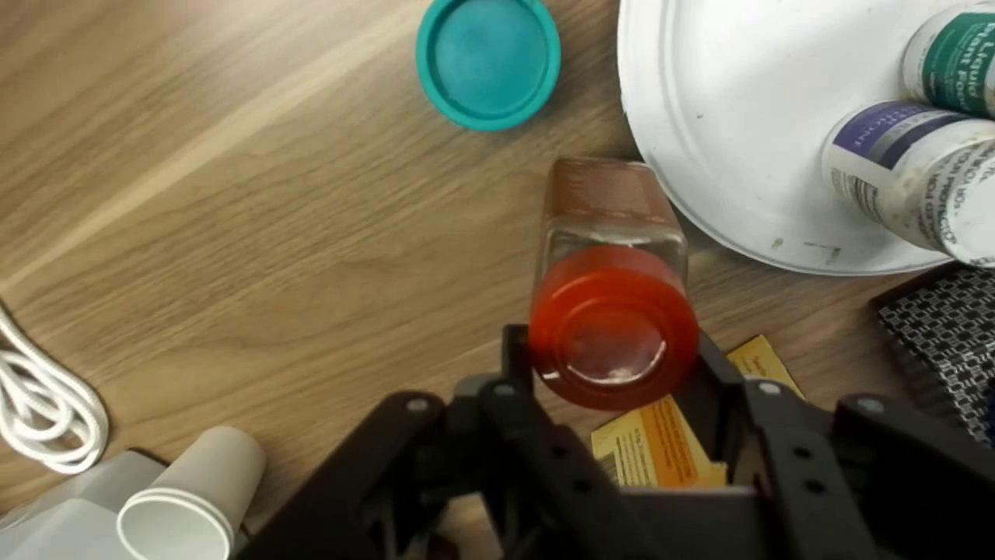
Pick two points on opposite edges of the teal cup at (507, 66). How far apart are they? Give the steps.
True size ≈ 5.1 cm
Edge pixels: (416, 66), (560, 66)
Size in pixels = 560 − 416 = 144 px
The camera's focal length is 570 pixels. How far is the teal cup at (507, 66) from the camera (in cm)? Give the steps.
Distance from the camera = focal length × true size / size in pixels = 570 × 5.1 / 144 = 20.2 cm
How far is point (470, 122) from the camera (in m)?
0.208
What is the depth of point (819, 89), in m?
0.242
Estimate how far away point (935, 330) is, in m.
0.242
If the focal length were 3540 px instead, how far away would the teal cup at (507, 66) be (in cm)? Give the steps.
Distance from the camera = focal length × true size / size in pixels = 3540 × 5.1 / 144 = 125.4 cm
